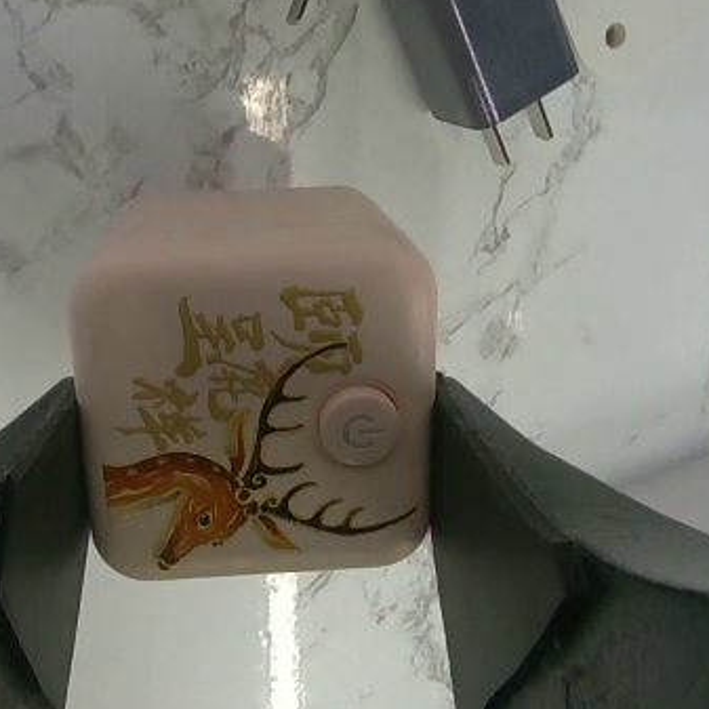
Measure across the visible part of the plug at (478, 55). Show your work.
Physical size ≈ 3.4 cm
Edges: (417, 80), (562, 22)
Apparent size = √((562 - 417)² + (80 - 22)²) = 156 px
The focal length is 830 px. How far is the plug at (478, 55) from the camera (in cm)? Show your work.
Distance from the camera = focal length × physical size / apparent size = 830 × 3.4 / 156 = 18.1 cm
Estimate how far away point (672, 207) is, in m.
0.24
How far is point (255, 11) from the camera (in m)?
0.18
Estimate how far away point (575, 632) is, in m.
0.08
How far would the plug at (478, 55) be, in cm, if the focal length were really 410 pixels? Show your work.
Distance from the camera = focal length × physical size / apparent size = 410 × 3.4 / 156 = 8.9 cm
